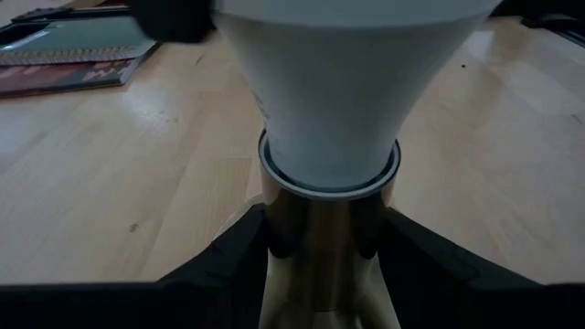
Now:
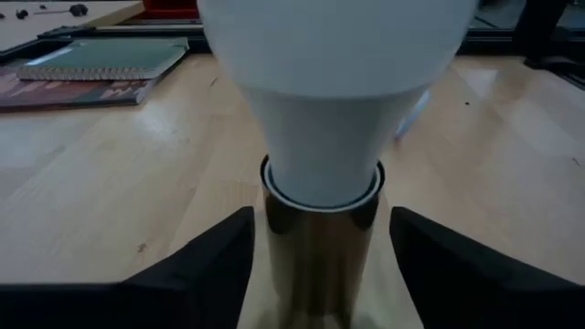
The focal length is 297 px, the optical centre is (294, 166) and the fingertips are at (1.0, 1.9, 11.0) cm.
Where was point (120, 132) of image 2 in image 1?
[105, 115]
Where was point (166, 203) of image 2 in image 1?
[157, 183]
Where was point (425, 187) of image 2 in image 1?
[425, 151]
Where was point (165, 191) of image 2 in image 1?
[155, 171]
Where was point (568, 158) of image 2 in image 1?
[567, 115]
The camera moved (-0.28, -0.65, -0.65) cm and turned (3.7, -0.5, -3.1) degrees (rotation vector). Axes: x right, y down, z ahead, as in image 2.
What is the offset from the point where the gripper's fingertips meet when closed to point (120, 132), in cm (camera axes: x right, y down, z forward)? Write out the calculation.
Same point in image 1: (105, 115)
Lens distortion: small
Corrected for the turn = (105, 115) rotated by (-3.7, 0.5, 3.1) degrees = (113, 125)
Disparity in x = 113 - 120 = -7 px, too small to triangulate
Estimated depth: about 26.8 cm
Right of the camera: about -15.9 cm
Down from the camera: about -3.1 cm
Offset = (right, down, depth) - fingertips = (-15.9, -3.1, 26.8) - (1.0, 1.9, 11.0) = (-16.9, -5.0, 15.8) cm
If I closed now, would that point be between the fingertips? no
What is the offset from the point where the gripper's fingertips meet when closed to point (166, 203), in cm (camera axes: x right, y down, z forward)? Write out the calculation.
Same point in image 1: (157, 183)
Lens distortion: small
Corrected for the turn = (157, 183) rotated by (-3.7, 0.5, 3.1) degrees = (158, 195)
Disparity in x = 158 - 166 = -8 px, too small to triangulate
Estimated depth: about 19.8 cm
Right of the camera = (x - centre x) * depth / focal length = (166 - 294) * 19.8 / 297 = -8.5 cm
Down from the camera = (y - centre y) * depth / focal length = (203 - 166) * 19.8 / 297 = 2.5 cm
Offset = (right, down, depth) - fingertips = (-8.5, 2.5, 19.8) - (1.0, 1.9, 11.0) = (-9.5, 0.6, 8.8) cm
If I closed now, would that point be between the fingertips? no
